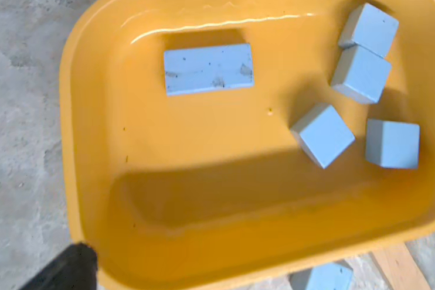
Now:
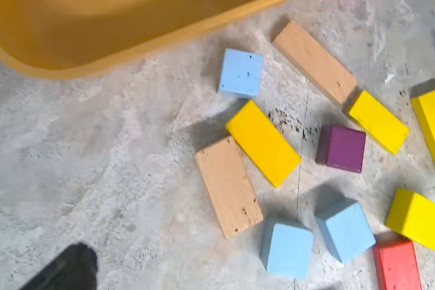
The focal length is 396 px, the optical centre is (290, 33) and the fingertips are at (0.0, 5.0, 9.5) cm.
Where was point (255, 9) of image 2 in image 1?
[370, 250]
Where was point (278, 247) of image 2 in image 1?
out of view
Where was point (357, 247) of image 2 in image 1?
out of view
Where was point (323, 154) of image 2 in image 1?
out of view
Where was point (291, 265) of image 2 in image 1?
out of view
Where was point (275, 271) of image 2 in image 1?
out of view
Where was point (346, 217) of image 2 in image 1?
out of view
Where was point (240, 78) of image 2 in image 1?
out of view
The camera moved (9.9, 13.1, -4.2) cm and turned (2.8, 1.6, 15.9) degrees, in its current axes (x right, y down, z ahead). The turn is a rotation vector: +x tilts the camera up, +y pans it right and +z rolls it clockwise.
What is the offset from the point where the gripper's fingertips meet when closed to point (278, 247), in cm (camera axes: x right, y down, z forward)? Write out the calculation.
Same point in image 1: out of view, so can't triangulate
Depth ≈ 27.4 cm
Right of the camera ≈ -0.8 cm
Down from the camera ≈ 13.9 cm
From the fingertips = (right, down, depth) - fingertips = (-0.8, 13.9, 27.4) - (0.0, 5.0, 9.5) = (-0.8, 8.9, 17.9) cm
If I closed now, would that point be between the fingertips? no
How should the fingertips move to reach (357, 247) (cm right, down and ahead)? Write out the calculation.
Same point in image 1: out of view, so can't triangulate
Depth ≈ 28.5 cm
Right of the camera ≈ 4.9 cm
Down from the camera ≈ 14.5 cm
From the fingertips = (right, down, depth) - fingertips = (4.9, 14.5, 28.5) - (0.0, 5.0, 9.5) = (4.9, 9.5, 19.0) cm
If I closed now, would that point be between the fingertips? no
